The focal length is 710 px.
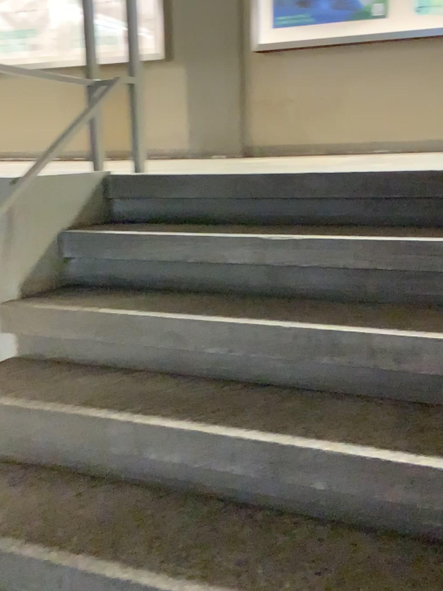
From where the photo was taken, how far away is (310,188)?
2249 millimetres

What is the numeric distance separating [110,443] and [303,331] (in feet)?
1.63

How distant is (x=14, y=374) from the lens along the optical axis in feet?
6.00

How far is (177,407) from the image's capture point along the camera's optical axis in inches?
62.9

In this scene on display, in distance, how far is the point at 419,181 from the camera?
214cm

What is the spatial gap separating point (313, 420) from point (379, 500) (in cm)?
22

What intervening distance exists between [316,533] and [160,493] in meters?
0.36

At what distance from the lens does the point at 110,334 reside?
181 centimetres

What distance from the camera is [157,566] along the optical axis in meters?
1.26

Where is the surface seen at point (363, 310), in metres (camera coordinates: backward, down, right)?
(-1.74, 0.04, 0.35)

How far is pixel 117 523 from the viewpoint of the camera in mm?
1405

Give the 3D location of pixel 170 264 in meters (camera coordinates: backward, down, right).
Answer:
(-2.04, -0.09, -0.15)

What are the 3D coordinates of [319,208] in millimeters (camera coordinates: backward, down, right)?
(-2163, -268, 302)

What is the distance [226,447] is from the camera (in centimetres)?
142

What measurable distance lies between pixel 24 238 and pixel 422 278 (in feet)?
3.62

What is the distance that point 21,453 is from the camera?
5.60 ft

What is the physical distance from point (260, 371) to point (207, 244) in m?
0.47
